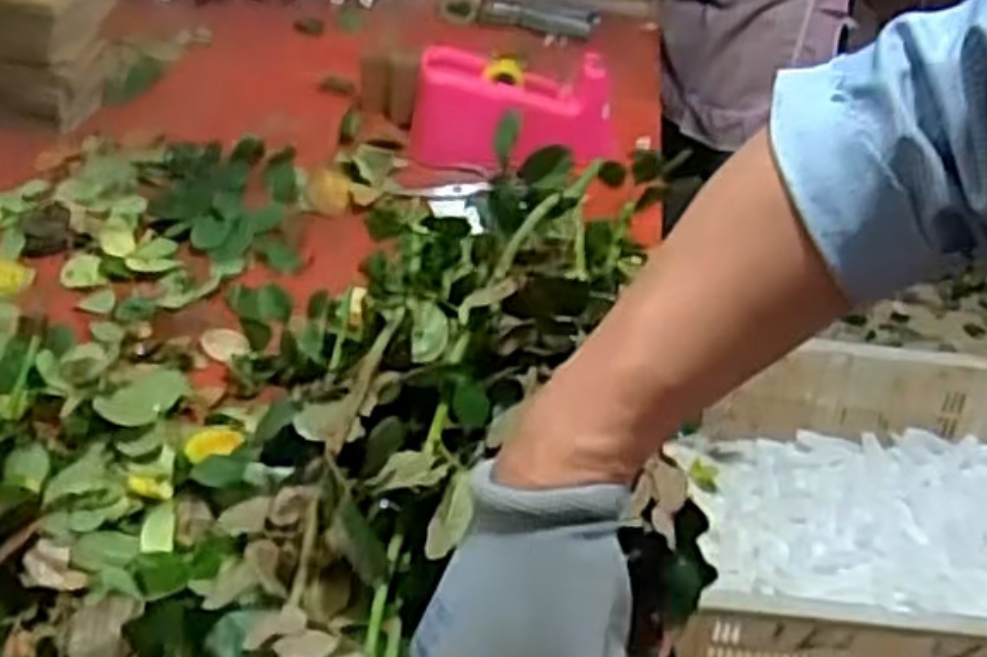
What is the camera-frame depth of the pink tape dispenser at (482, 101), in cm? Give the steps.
Opposite edges: (411, 115), (612, 124)
Physical size across the line of sight ≈ 21.0 cm
Size in the image = √((612 − 411)² + (124 − 115)²) = 201 px
Focal length ≈ 1120 px
Depth = focal length × physical size / size in the image = 1120 × 21.0 / 201 = 117.0 cm
